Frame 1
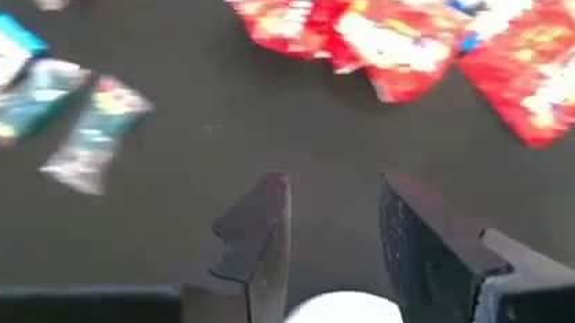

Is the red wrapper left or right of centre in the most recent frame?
right

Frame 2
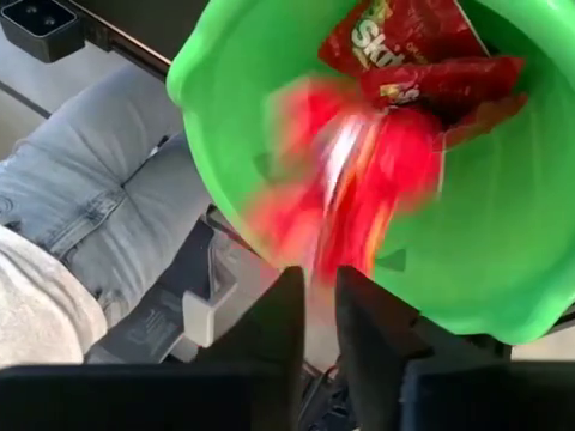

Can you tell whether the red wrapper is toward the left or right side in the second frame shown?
right

